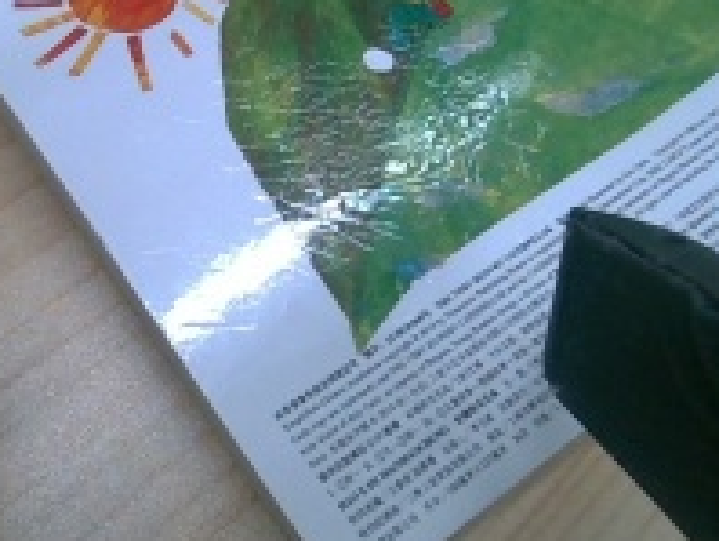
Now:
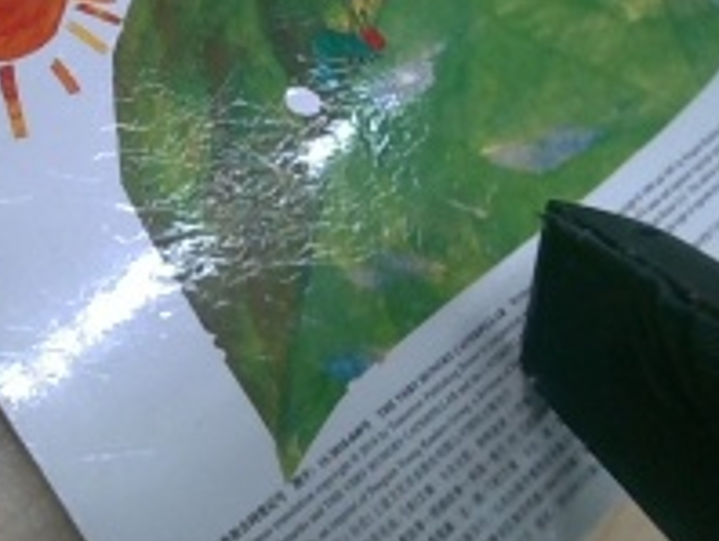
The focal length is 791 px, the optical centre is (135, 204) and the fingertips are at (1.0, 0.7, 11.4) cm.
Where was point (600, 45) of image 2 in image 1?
[653, 7]
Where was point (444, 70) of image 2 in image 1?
[504, 33]
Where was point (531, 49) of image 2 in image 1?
[586, 12]
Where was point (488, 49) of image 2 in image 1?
[545, 13]
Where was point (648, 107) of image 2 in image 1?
[695, 59]
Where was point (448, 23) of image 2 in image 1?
out of view
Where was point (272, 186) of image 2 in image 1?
[352, 128]
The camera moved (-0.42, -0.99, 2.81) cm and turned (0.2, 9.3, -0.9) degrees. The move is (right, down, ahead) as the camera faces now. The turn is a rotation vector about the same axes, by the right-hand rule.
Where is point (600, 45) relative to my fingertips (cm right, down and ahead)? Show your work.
In image 1: (653, 7)
Lens distortion: small
Without the rotation = (653, 7) rotated by (-0.2, -9.3, 0.9) degrees = (488, 33)
Disparity in x = 488 - 600 = -112 px
Pixels from centre = 488 - 135 = 353 px
Depth = (focal length · move right - pixels from centre · move ahead) / disparity = (791 · (-0.42) - 353 · 2.81) / (-112) = (-332.22 - 991.93) / (-112) = -1324.15 / (-112) = 11.8 cm
Right of the camera = (x - centre x) · depth / focal length = (600 - 135) · 11.8 / 791 = 6.9 cm
Down from the camera = (y - centre y) · depth / focal length = (45 - 204) · 11.8 / 791 = -2.4 cm
From the fingertips = (right, down, depth) - fingertips = (6.9, -2.4, 11.8) - (1.0, 0.7, 11.4) = (5.9, -3.1, 0.4) cm
Between the fingers? no
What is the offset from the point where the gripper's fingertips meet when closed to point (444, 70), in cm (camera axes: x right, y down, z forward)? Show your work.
In image 1: (504, 33)
Lens distortion: small
Without the rotation = (504, 33) rotated by (-0.2, -9.3, 0.9) degrees = (360, 50)
Disparity in x = 360 - 444 = -84 px
Pixels from centre = 360 - 135 = 225 px
Depth = (focal length · move right - pixels from centre · move ahead) / disparity = (791 · (-0.42) - 225 · 2.81) / (-84) = (-332.22 - 632.25) / (-84) = -964.47 / (-84) = 11.5 cm
Right of the camera = (x - centre x) · depth / focal length = (444 - 135) · 11.5 / 791 = 4.5 cm
Down from the camera = (y - centre y) · depth / focal length = (70 - 204) · 11.5 / 791 = -1.9 cm
From the fingertips = (right, down, depth) - fingertips = (4.5, -1.9, 11.5) - (1.0, 0.7, 11.4) = (3.5, -2.6, 0.1) cm
Between the fingers? no
